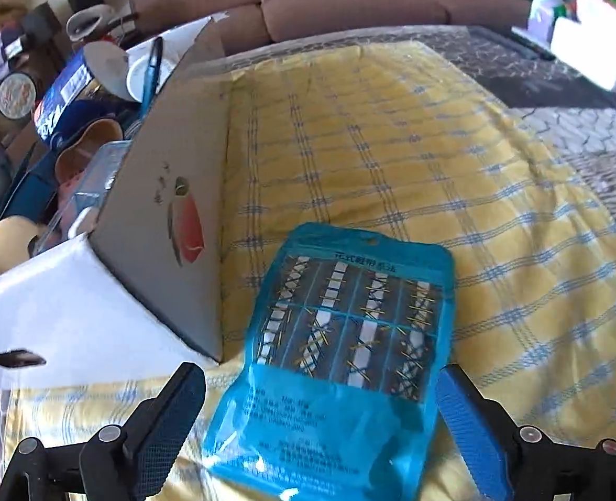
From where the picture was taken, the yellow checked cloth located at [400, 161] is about 240 mm away.
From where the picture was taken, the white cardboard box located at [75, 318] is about 103 mm away.
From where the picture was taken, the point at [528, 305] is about 151 mm away.
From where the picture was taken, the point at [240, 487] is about 119 mm away.
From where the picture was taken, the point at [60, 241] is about 120 mm away.
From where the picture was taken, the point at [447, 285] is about 163 mm away.
